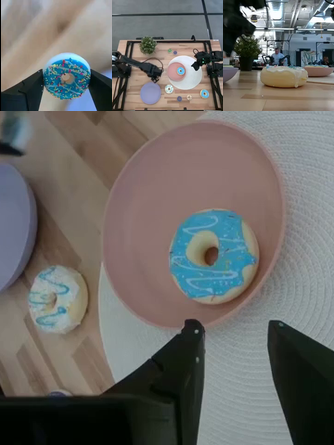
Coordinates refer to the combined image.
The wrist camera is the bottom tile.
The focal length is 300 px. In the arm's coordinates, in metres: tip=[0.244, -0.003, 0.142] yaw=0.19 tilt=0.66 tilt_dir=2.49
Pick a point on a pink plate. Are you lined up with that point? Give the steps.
Pink plate: at (157, 221)
Spot straight below the gripper: (307, 323)
Gap right in the image ≈ -0.147 m
Gap up in the image ≈ 0.104 m
Image right, in the arm's axes = (cos(yaw), sin(yaw)) = (cos(0.19), sin(0.19)) = (0.982, 0.189)
Image up, in the arm's axes = (-sin(yaw), cos(yaw)) = (-0.189, 0.982)
Move = gap right × image right + gap up × image up = -0.147 × (0.982, 0.189) + 0.104 × (-0.189, 0.982) = (-0.164, 0.074) m
New position = tip + move = (0.244, -0.003) + (-0.164, 0.074) = (0.080, 0.071) m
Distance to move = √((-0.164)² + 0.074²) = 0.180 m
Lined up (within 0.02 m)? 0.180 ≥ 0.02, so no
